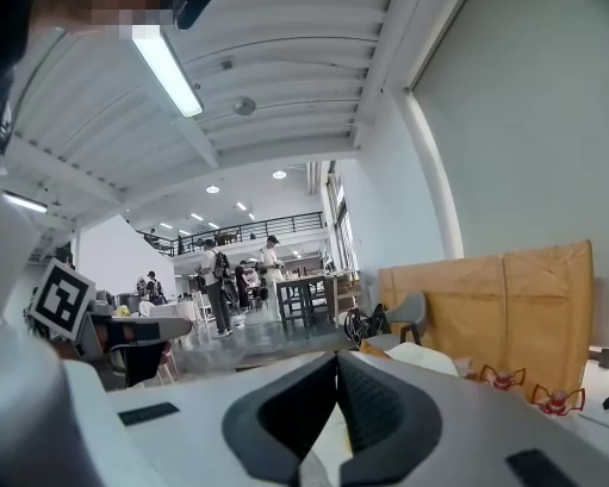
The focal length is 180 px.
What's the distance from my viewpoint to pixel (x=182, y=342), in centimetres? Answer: The camera is 266.9 centimetres from pixel (x=182, y=342).
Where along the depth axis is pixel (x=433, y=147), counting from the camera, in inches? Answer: 44.0 inches.
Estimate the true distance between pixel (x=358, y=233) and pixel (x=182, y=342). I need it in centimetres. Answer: Close to 362.1 centimetres.
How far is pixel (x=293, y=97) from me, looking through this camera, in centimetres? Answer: Somewhere near 166.2 centimetres.
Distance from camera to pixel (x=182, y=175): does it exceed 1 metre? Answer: Yes
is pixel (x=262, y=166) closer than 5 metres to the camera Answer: Yes
